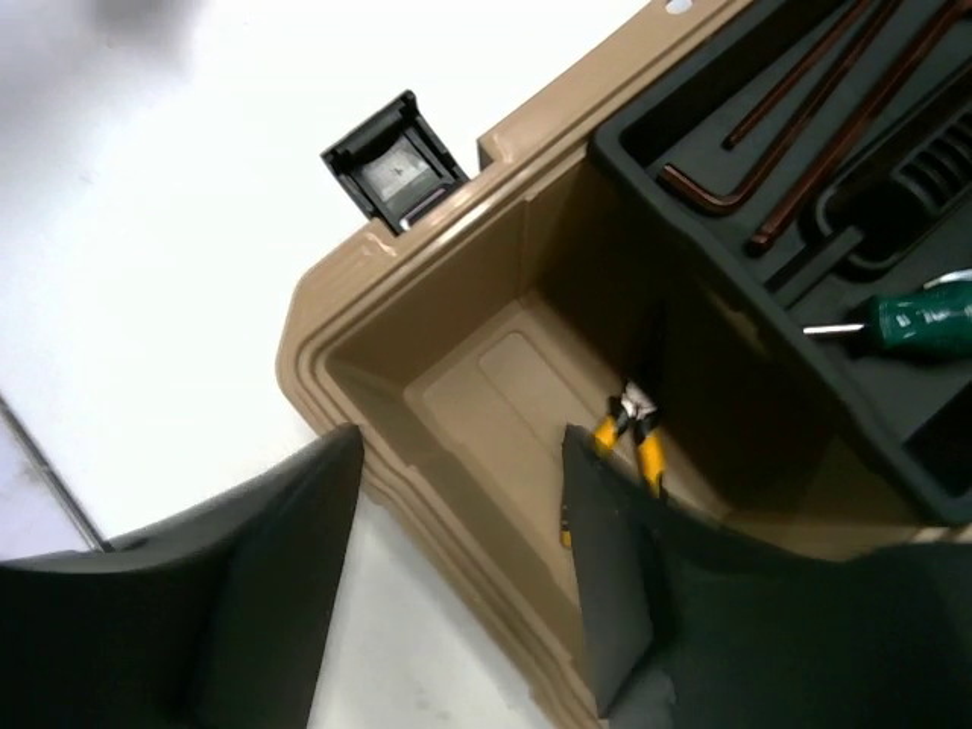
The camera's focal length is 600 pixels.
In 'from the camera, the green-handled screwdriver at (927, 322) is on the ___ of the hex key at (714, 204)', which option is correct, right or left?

right

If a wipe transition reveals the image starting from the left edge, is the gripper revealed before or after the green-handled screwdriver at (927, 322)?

before

